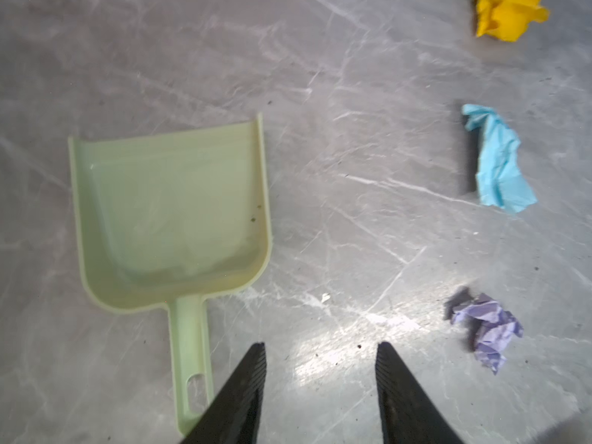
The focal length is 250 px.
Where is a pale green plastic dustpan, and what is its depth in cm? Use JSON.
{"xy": [173, 218], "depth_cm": 18.9}
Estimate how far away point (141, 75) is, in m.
0.19
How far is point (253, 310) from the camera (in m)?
0.19
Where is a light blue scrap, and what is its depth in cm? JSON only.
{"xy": [503, 187], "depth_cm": 20.1}
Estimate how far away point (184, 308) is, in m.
0.17
